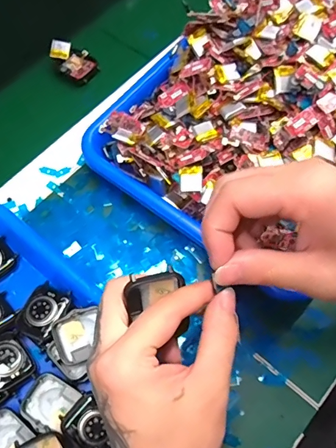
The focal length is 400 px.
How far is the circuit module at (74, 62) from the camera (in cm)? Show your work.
Edges: (51, 42), (96, 73)
Physical size ~ 6.1 cm
Apparent size = sqrt((96 - 51)**2 + (73 - 42)**2) = 55 px
Depth = focal length * physical size / apparent size = 400 * 6.1 / 55 = 44.4 cm
